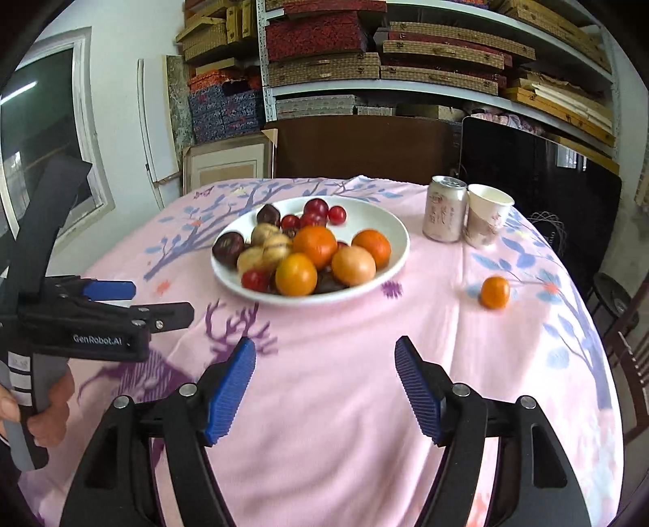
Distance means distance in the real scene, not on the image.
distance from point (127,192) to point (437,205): 1466 mm
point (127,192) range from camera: 994 mm
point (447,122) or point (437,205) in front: Point (437,205)
